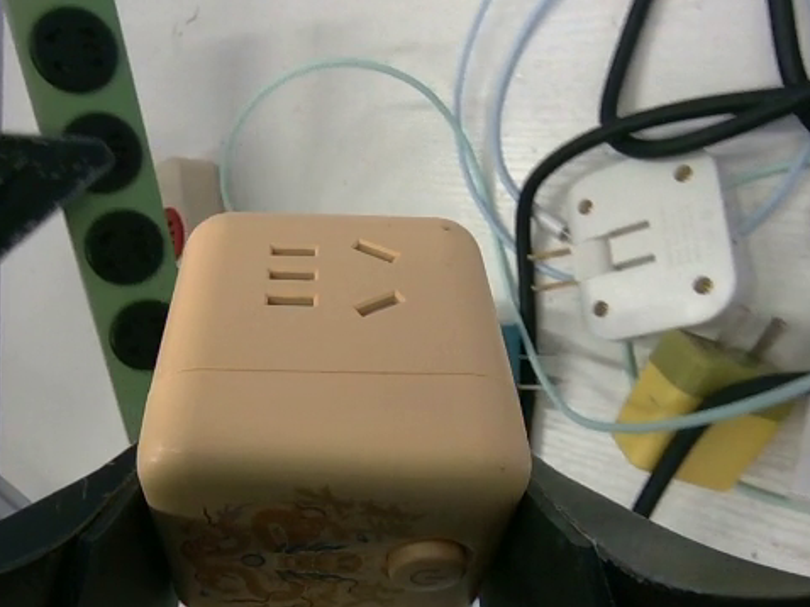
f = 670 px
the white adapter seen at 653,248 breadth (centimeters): 5
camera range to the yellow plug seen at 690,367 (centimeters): 21
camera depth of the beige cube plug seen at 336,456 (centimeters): 9
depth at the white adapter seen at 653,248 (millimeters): 232
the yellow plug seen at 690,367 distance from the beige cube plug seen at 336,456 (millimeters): 165
